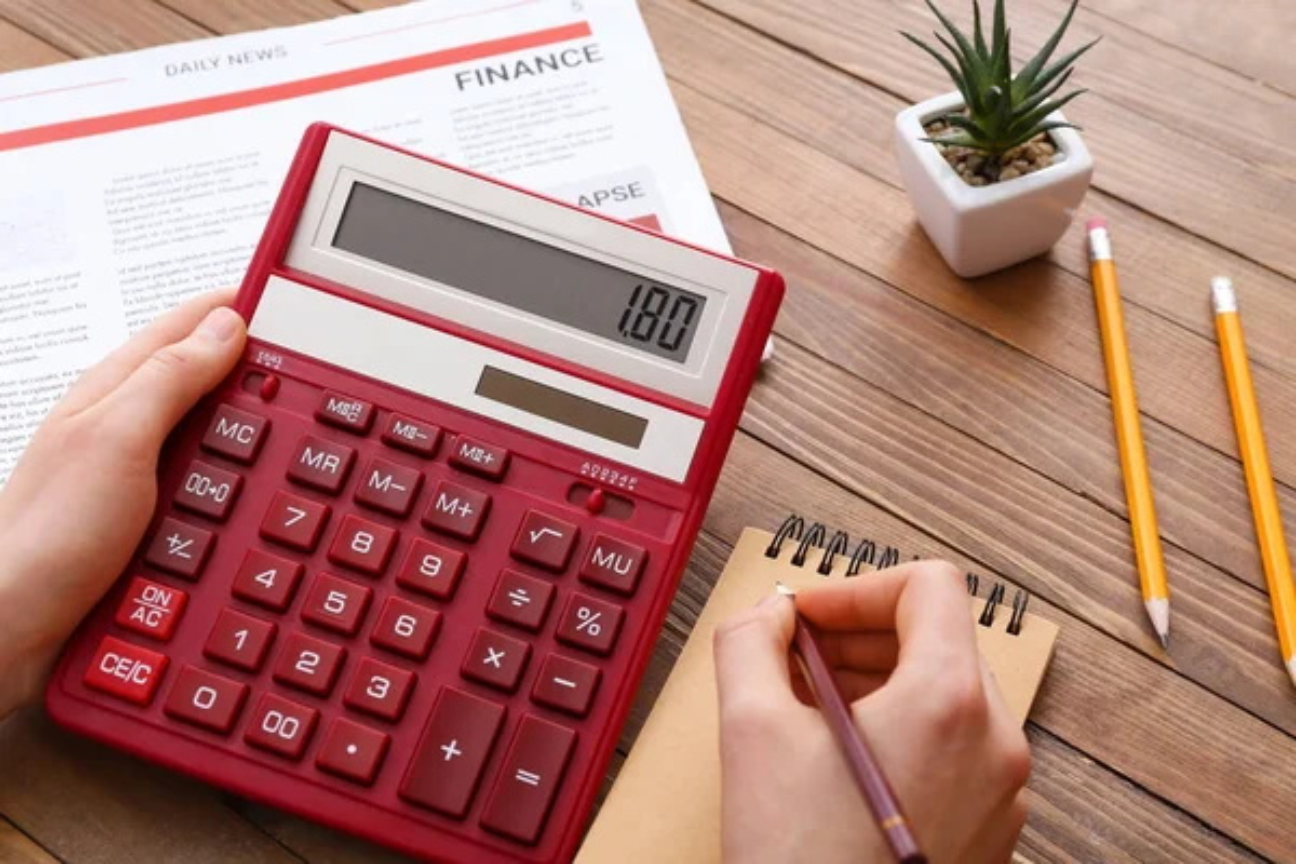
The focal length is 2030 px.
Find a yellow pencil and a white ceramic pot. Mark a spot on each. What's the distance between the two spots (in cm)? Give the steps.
Yellow pencil: at (1128, 426), depth ≈ 72.0 cm
White ceramic pot: at (994, 206), depth ≈ 71.7 cm
Difference across the image ≈ 9.2 cm
Depth difference = 72.0 - 71.7 = 0.3 cm
Total distance = sqrt(difference across the image^2 + depth difference^2) = sqrt(9.2^2 + 0.3^2) = 9.2 cm
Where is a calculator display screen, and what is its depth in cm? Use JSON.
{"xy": [519, 273], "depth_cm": 69.3}
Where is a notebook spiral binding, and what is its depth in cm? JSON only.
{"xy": [880, 562], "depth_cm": 69.8}
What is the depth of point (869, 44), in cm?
82.2
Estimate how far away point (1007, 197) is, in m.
0.715
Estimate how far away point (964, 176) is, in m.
0.730
